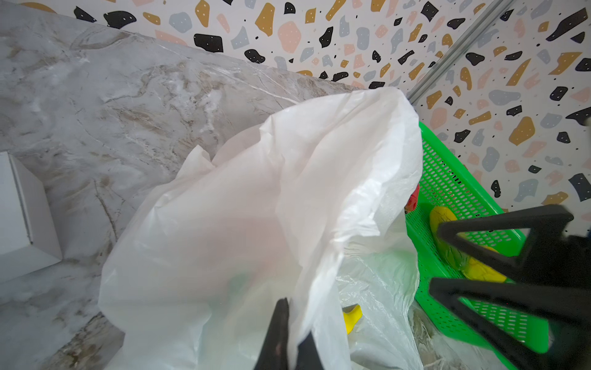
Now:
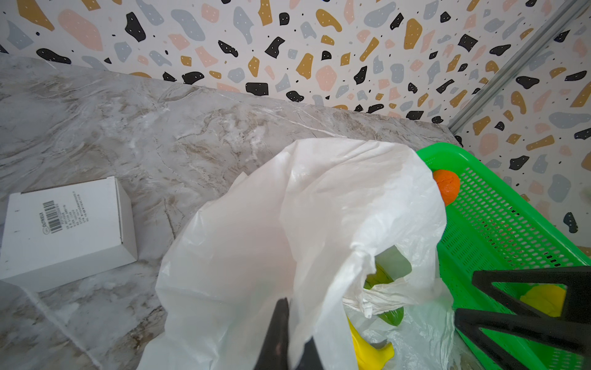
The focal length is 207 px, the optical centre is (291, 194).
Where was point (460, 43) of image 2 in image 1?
[423, 11]
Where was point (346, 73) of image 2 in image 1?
[311, 33]
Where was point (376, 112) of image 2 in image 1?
[340, 81]
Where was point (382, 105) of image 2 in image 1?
[347, 74]
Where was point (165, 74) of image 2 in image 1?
[78, 10]
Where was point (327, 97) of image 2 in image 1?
[290, 60]
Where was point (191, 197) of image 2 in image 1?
[132, 176]
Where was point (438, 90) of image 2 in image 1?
[399, 60]
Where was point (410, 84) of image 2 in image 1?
[374, 52]
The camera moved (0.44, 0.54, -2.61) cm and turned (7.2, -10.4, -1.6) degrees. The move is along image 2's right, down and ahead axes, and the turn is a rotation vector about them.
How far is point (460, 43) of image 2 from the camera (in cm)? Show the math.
Match in image 1: (423, 11)
Lens distortion: small, but non-square pixels can throw off triangulation
Depth ≈ 51.0 cm
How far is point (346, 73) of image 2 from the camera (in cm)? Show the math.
Match in image 1: (311, 33)
Lens distortion: small, but non-square pixels can throw off triangulation
Depth ≈ 52.7 cm
